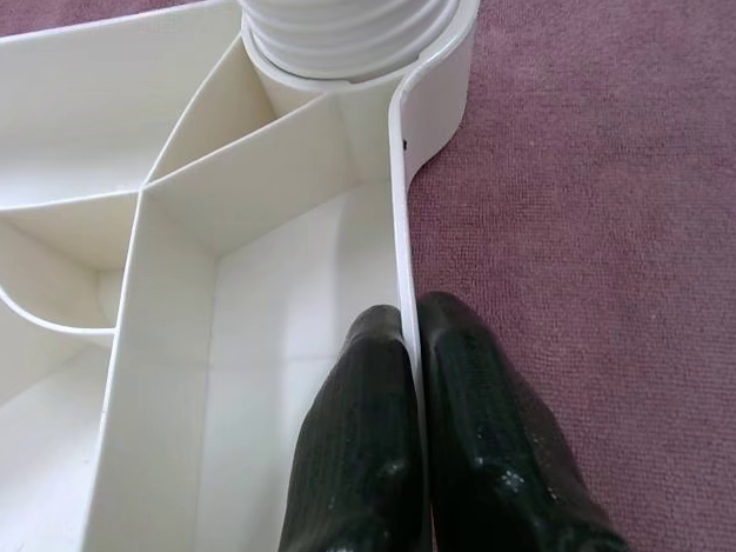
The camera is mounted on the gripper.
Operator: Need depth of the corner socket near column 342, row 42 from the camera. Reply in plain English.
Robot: The depth of the corner socket near column 342, row 42 is 4.6 inches.
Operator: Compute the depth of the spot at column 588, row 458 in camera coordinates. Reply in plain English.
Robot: From the lens, the spot at column 588, row 458 is about 4.4 inches away.
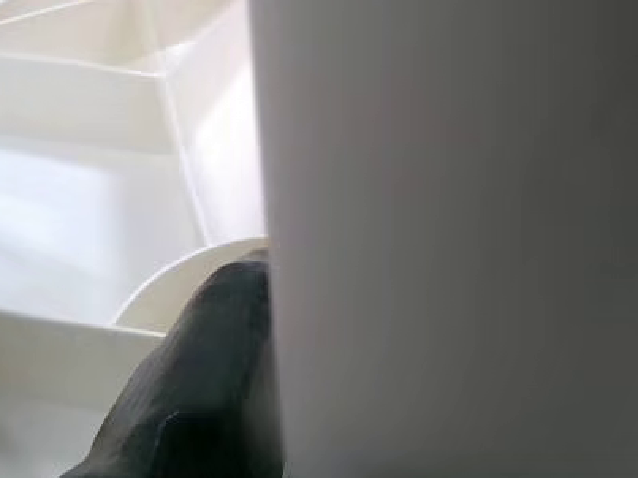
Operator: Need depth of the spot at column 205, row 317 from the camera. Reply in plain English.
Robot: The depth of the spot at column 205, row 317 is 2.9 inches.
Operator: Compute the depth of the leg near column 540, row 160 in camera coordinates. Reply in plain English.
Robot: From the lens, the leg near column 540, row 160 is about 1.9 inches away.
